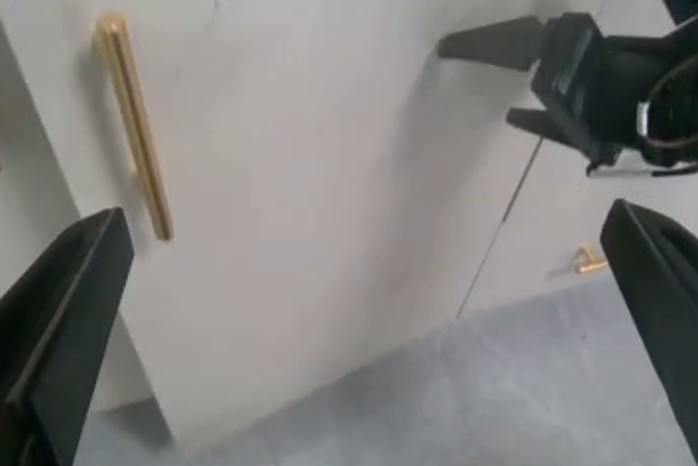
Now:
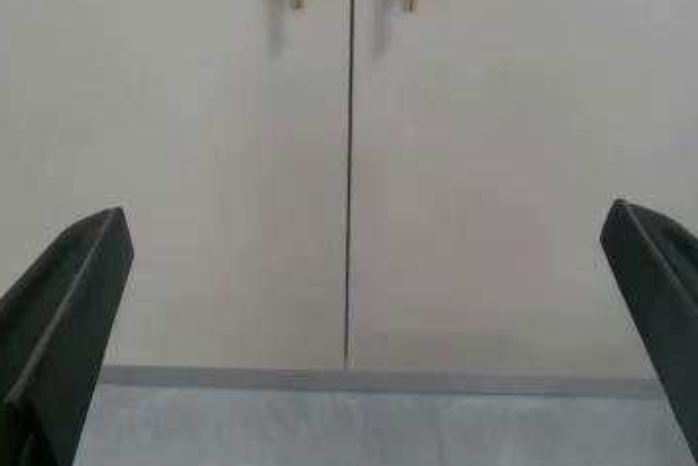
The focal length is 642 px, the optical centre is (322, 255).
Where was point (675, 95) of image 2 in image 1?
[386, 183]
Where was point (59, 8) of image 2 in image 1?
out of view
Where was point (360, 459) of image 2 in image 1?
out of view
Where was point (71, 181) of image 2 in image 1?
out of view
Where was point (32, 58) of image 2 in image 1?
out of view
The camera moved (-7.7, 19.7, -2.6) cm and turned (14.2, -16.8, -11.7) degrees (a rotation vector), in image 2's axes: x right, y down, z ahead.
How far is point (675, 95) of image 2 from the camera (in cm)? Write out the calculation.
Same point in image 1: (386, 183)
Lens distortion: small
Corrected for the turn = (386, 183) rotated by (-14.2, 16.8, 11.7) degrees = (586, 380)
Disparity in y = 380 - 95 = 285 px
Pixels from centre = 380 - 255 = 125 px
Depth = (focal length × move down - pixels from centre × move ahead) / disparity = (642 × 19.7 - 125 × (-2.6)) / 285 = (12647.4 - (-325)) / 285 = 12972.4 / 285 = 45.5 cm
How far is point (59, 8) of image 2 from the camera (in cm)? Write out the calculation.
Same point in image 1: out of view, so can't triangulate
Depth by eye ≈ 42.2 cm
